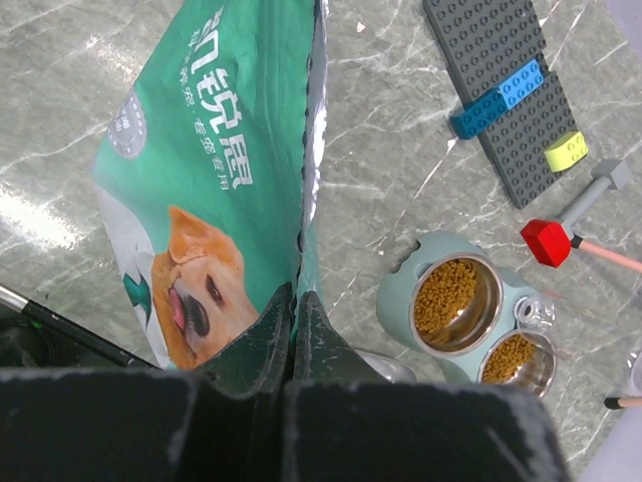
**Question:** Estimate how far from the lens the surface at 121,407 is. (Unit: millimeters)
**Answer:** 32mm from the camera.

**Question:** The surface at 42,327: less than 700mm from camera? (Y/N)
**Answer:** Y

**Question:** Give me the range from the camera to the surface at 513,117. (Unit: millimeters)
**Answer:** Estimated at 538mm.

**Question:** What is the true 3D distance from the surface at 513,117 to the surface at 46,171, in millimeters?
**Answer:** I'd say 522mm.

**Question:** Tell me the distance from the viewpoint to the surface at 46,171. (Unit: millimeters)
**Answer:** 403mm, roughly.

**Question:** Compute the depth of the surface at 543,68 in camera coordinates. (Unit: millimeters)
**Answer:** About 544mm.

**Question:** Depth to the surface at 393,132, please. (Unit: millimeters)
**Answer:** About 510mm from the camera.

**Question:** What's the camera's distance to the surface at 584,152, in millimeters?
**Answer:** 556mm or so.

